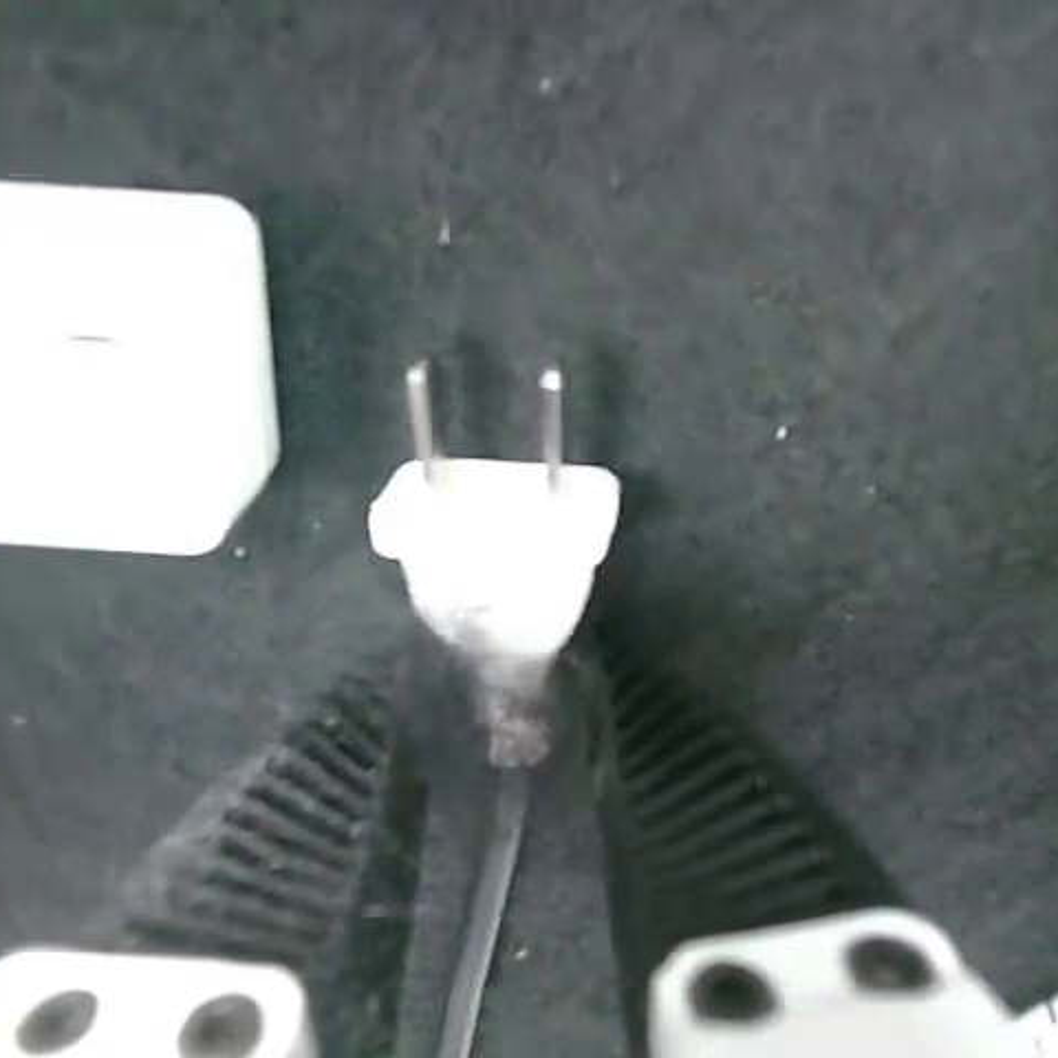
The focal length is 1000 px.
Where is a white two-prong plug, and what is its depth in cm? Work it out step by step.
Location: (497, 541)
Edges: (369, 524), (592, 585)
Size in the image = √((592 − 369)² + (585 − 524)²) = 231 px
Actual size ≈ 2.5 cm
Depth = focal length × actual size / size in the image = 1000 × 2.5 / 231 = 10.8 cm
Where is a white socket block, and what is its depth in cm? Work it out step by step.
Location: (71, 364)
Edges: (64, 545), (79, 188)
Size in the image = √((79 − 64)² + (545 − 188)²) = 357 px
Actual size ≈ 3.2 cm
Depth = focal length × actual size / size in the image = 1000 × 3.2 / 357 = 9.0 cm
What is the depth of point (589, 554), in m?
0.108
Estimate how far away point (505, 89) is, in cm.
9.0
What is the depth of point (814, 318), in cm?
9.9
